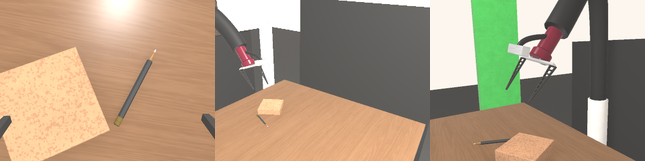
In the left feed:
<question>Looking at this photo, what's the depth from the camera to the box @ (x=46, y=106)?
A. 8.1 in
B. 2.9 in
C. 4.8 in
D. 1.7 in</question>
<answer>A</answer>
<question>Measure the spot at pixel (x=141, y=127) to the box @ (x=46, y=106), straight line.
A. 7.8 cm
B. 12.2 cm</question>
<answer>B</answer>
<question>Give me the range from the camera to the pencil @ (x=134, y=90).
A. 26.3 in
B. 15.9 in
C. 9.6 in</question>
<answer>C</answer>
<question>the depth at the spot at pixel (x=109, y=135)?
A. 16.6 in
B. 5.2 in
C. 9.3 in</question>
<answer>C</answer>
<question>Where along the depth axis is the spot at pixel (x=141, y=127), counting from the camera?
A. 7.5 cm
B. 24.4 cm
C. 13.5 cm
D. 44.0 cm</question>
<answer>B</answer>
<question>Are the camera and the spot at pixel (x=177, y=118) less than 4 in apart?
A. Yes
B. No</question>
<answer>B</answer>
